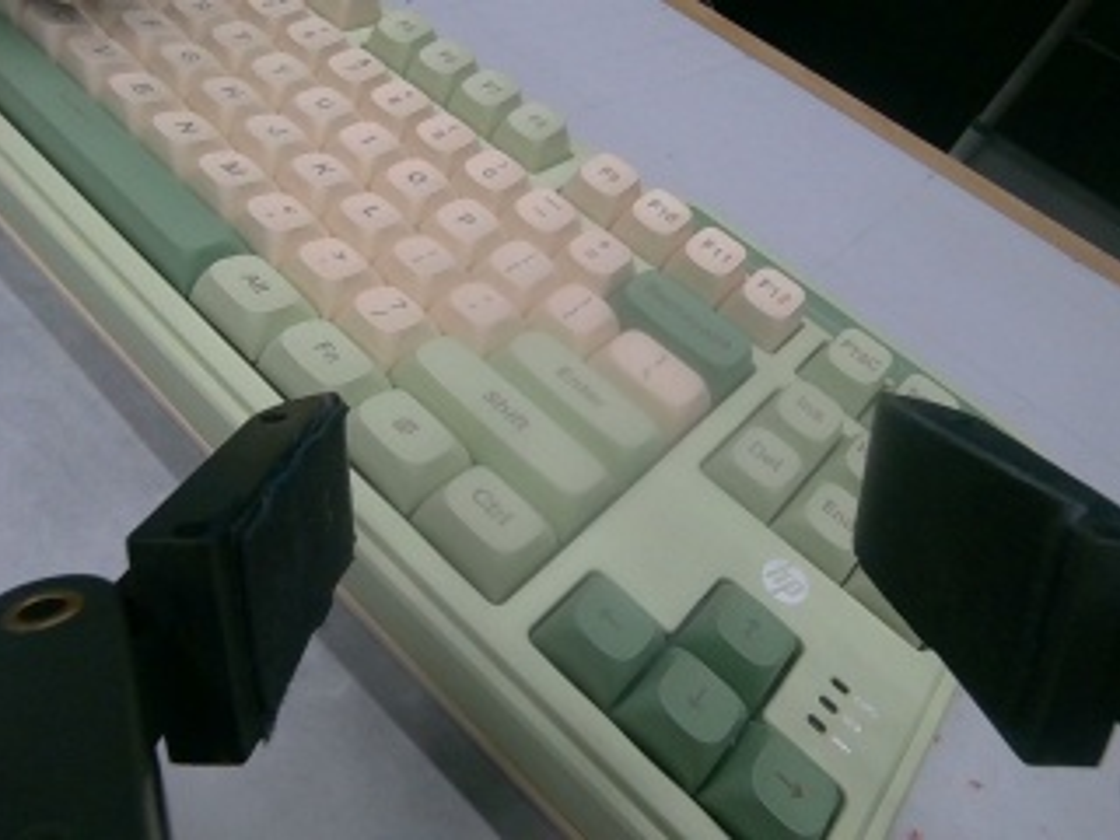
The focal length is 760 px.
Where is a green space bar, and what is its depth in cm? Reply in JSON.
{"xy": [162, 218], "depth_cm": 16.5}
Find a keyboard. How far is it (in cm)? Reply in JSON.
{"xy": [316, 215], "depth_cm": 18.5}
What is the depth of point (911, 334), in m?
0.282
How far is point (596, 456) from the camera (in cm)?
15.9
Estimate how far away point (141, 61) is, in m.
0.205
